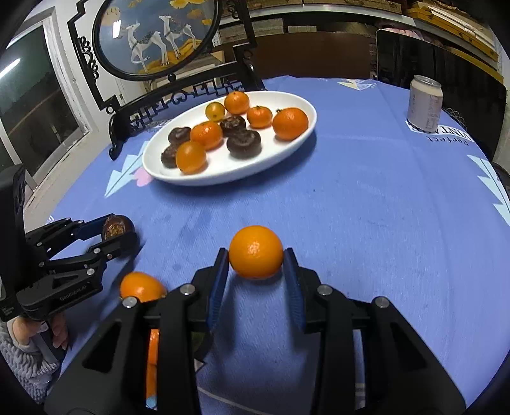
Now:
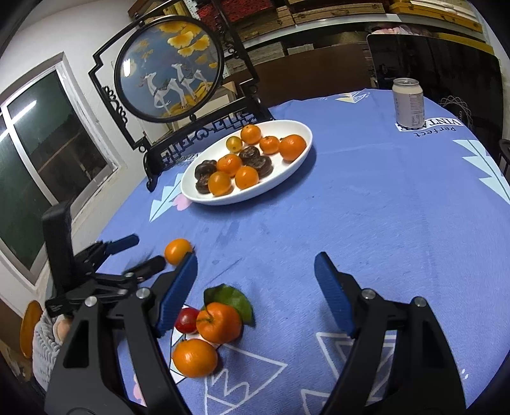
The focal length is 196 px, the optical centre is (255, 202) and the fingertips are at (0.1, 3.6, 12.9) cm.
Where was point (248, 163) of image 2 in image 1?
[231, 137]
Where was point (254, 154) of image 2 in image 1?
[239, 126]
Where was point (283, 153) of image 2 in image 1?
[277, 129]
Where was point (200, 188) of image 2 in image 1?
[166, 160]
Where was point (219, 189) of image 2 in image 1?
[190, 164]
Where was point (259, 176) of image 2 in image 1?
[245, 156]
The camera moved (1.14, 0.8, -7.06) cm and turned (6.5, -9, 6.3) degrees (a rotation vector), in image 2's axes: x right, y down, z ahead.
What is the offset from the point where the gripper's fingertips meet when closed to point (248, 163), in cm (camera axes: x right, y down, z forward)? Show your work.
Match in image 1: (231, 137)
Lens distortion: small
With the camera's turn undone = (231, 137) rotated by (-6.5, 9, -6.3) degrees = (257, 163)
Shift in x = 257 - 248 = 9 px, too small to triangulate
Depth by eye ≈ 31.1 cm
Right of the camera ≈ -1.0 cm
Down from the camera ≈ -6.3 cm
From the fingertips = (right, down, depth) - fingertips = (-1.0, -6.3, 31.1) - (0.1, 3.6, 12.9) = (-1.1, -9.9, 18.2) cm
Between the fingers? no
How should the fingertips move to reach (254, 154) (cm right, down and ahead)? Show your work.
Match in image 1: (239, 126)
Lens distortion: small
With the camera's turn undone = (239, 126) rotated by (-6.5, 9, -6.3) degrees = (263, 151)
Shift in x = 263 - 254 = 9 px, too small to triangulate
Depth by eye ≈ 34.6 cm
Right of the camera = (x - centre x) × depth / focal length = (254 - 255) × 34.6 / 196 = -0.2 cm
Down from the camera = (y - centre y) × depth / focal length = (154 - 202) × 34.6 / 196 = -8.5 cm
From the fingertips = (right, down, depth) - fingertips = (-0.2, -8.5, 34.6) - (0.1, 3.6, 12.9) = (-0.3, -12.1, 21.7) cm
Between the fingers? no
